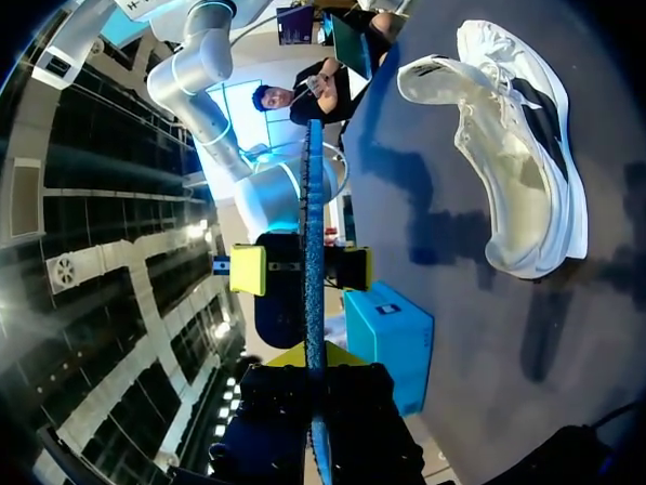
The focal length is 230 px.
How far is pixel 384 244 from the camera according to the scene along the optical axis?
0.716m

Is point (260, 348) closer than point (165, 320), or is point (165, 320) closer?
point (260, 348)

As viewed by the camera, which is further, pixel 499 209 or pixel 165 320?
pixel 165 320

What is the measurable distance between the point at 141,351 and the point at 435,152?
4.668 meters

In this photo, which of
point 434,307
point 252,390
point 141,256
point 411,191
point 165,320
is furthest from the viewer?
point 165,320

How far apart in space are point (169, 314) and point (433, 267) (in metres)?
4.974

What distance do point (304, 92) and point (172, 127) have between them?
192.21 inches

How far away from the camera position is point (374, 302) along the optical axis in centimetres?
59.6

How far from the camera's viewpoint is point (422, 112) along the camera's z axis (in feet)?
1.203

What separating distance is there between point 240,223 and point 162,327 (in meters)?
3.168

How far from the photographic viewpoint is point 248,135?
170.5 cm

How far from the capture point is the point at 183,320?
13.638 ft

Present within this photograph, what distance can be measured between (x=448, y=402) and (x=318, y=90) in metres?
1.609

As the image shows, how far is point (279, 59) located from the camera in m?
1.905

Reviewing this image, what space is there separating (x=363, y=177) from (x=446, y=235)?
519mm

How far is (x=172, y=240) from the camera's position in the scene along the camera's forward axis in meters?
4.263

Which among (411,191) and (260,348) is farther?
(260,348)

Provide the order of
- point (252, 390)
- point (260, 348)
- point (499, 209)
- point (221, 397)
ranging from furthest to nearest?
point (221, 397) → point (260, 348) → point (499, 209) → point (252, 390)

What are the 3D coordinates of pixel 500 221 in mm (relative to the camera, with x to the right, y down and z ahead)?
(157, -21, 157)

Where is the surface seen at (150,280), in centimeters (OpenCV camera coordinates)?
(-332.4, 69.9, 346.8)

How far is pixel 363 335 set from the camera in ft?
2.527

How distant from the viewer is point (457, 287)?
0.353 metres

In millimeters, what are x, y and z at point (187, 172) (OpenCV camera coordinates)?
(-3367, -1795, 4835)
